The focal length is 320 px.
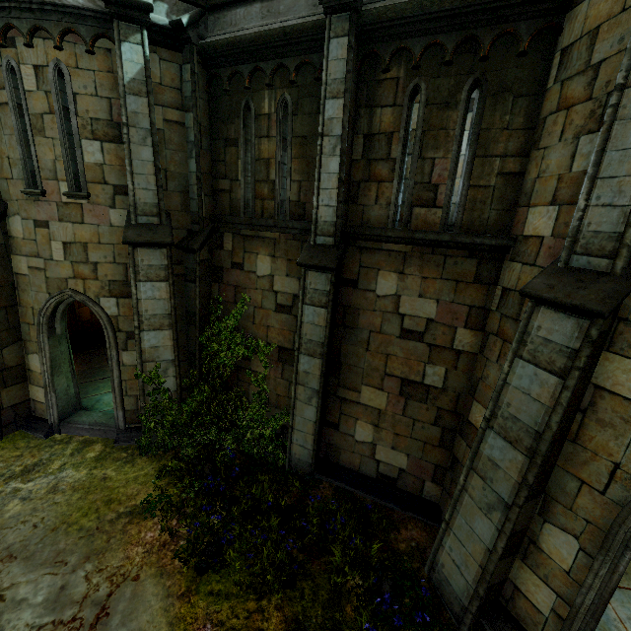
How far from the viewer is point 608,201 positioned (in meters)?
3.67

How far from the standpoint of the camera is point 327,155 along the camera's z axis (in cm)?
614

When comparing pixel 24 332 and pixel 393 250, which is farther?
pixel 24 332

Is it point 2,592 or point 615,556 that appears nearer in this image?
point 615,556

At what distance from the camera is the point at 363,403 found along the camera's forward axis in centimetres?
725

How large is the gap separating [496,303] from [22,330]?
11322mm

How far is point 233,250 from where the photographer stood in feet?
26.6

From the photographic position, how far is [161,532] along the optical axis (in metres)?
6.12

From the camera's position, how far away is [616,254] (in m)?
3.60

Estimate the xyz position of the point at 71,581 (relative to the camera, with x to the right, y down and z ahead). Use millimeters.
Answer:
(-4064, 4425, 5254)

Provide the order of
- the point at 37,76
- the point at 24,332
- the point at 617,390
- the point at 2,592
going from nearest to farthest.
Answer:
the point at 617,390, the point at 2,592, the point at 37,76, the point at 24,332

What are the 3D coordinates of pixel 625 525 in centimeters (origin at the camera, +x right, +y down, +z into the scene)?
(370, 251, 377)

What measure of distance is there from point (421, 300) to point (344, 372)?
2387mm

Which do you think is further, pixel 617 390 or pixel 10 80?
pixel 10 80

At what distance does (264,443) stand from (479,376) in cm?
542

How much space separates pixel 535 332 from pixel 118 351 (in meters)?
8.95

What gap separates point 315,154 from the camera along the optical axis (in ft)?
21.9

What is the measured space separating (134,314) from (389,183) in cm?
638

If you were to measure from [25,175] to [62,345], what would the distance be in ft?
13.8

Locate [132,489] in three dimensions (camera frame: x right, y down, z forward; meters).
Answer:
(-4.07, 3.88, 7.03)

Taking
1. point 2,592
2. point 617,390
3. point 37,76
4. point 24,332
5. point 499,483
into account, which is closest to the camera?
point 617,390

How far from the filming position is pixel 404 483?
281 inches

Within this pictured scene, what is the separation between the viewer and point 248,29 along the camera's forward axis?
6.43 meters
